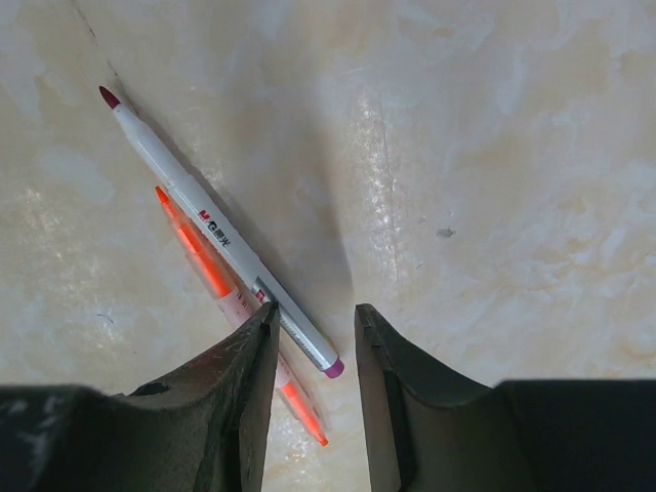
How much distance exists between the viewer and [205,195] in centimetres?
14.3

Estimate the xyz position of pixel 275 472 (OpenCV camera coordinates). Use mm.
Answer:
(-27, 114, 203)

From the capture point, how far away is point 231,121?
135 millimetres

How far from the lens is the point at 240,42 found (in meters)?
0.126

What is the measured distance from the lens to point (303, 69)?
13.1 cm

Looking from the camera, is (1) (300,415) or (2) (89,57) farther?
(1) (300,415)

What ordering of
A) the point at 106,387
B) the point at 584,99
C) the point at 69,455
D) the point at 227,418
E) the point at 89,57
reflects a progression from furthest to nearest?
the point at 106,387 > the point at 584,99 > the point at 89,57 > the point at 227,418 > the point at 69,455

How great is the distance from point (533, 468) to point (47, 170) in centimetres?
15.8

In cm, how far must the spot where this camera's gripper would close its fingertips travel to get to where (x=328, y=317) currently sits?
2.3

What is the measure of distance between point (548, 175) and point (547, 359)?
9.2 centimetres

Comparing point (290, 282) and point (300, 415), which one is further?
point (300, 415)

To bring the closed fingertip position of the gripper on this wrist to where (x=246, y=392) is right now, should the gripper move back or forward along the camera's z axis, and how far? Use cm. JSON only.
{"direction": "back", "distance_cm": 6.5}

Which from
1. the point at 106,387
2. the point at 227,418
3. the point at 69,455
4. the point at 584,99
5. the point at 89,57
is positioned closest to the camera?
the point at 69,455

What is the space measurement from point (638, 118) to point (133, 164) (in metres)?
0.185

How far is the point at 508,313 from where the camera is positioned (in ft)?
0.588

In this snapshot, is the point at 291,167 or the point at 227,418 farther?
the point at 291,167

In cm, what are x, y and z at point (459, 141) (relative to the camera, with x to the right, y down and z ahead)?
(4.8, -3.9, 14.6)

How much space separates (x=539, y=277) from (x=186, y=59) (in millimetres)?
162

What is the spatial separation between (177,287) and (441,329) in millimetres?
113

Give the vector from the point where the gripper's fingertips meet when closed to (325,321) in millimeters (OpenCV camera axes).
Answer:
(3, 10, 21)

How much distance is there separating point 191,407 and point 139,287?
120mm

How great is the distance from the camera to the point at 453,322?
17.8 cm

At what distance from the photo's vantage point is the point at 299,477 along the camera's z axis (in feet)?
0.679

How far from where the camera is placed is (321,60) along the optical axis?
13.1cm

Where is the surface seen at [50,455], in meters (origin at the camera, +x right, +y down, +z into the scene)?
(-0.021, 0.016, 0.030)

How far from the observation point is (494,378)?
19.4 centimetres

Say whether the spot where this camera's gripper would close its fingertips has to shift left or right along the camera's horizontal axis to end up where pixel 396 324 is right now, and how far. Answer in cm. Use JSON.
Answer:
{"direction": "right", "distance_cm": 3.3}
